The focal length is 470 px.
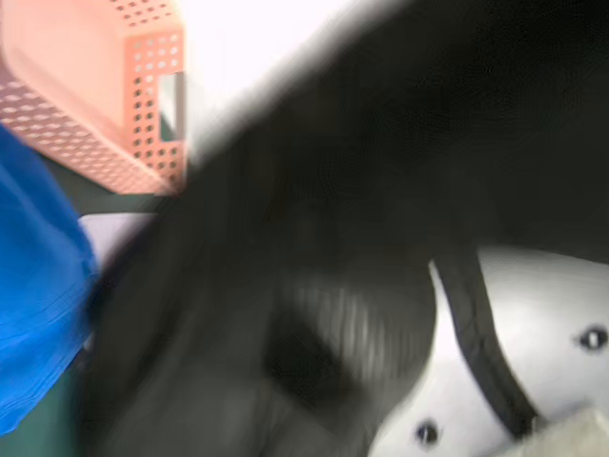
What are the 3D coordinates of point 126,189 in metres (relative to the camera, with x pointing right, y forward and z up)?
(-0.190, 0.475, 0.039)

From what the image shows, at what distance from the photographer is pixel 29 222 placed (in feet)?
0.808

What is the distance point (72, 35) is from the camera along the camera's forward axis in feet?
1.450

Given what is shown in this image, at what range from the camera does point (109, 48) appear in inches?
20.31

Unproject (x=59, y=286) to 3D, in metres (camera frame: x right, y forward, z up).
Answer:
(-0.147, 0.257, -0.032)

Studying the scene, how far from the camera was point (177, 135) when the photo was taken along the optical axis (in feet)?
1.752

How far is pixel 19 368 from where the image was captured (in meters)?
0.255

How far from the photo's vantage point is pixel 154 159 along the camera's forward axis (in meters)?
0.527

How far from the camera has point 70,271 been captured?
0.266 metres

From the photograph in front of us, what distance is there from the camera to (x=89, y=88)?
0.468 metres

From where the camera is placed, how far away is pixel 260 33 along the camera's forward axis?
60.8 cm

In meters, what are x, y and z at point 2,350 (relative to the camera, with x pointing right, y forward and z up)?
(-0.176, 0.242, -0.066)
